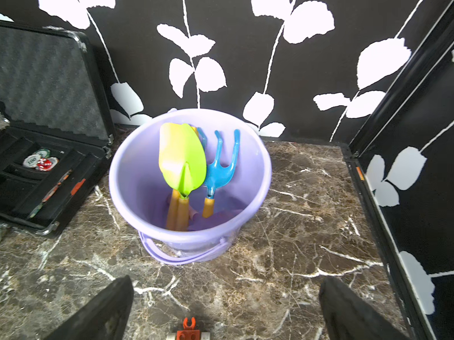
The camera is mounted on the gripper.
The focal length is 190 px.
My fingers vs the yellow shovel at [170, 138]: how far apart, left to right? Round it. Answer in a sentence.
The arm's lateral step to align the jaws with the yellow shovel at [170, 138] is 3 in left.

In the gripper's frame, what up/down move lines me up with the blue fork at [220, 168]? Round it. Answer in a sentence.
The TCP, moving up or down in the tool frame to center on the blue fork at [220, 168], needs to go 2 in down.

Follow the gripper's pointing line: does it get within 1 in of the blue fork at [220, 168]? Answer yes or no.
no

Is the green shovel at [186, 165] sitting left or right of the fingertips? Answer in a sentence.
Relative to my fingers, the green shovel at [186, 165] is on my left.

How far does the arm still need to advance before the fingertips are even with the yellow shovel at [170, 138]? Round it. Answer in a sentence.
Only counting the approach direction, the yellow shovel at [170, 138] is forward of the fingertip plane by 9 in.

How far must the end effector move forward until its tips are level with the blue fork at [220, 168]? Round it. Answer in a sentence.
Ignoring sideways offset, the blue fork at [220, 168] is ahead of the fingertips along the gripper's axis by 9 in.

